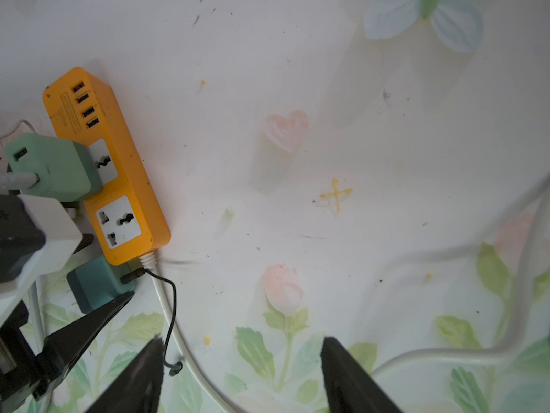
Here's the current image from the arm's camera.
Operator: For the fingers to point straight at the orange power strip, how much horizontal and vertical travel is needed?
Robot: You'd go 8.7 centimetres left and 0.6 centimetres up.
Operator: Am I supposed to move up or down in my camera frame to point at the light green adapter at (x=55, y=164)?
Robot: Up, as the camera sees it.
Operator: What direction, left or right, puts the gripper in line with the light green adapter at (x=55, y=164)?
Robot: For the light green adapter at (x=55, y=164), it's left.
Operator: Is the teal adapter at (x=92, y=283) inside 30 centimetres of the manipulator's finger tips? Return a boolean.
Robot: True
Operator: gripper pushed 10 centimetres where it points... still short of the orange power strip? Return a boolean.
Robot: True
Operator: How much does the wrist need to advance for the fingertips to be even with the light green adapter at (x=55, y=164)?
Robot: 9.7 centimetres.
